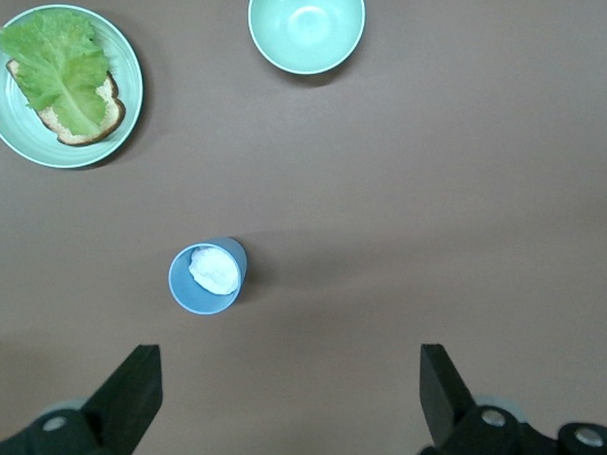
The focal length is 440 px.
Q1. distance left right from fingers to the greyer blue cup at (201, 302)? (Unit: centimetres)
A1. Roughly 12.7 cm to the left for the greyer blue cup at (201, 302).

Q2. If the gripper moves 53 cm in the direction it points, is it still short of the greyer blue cup at (201, 302), or not?
A2. no

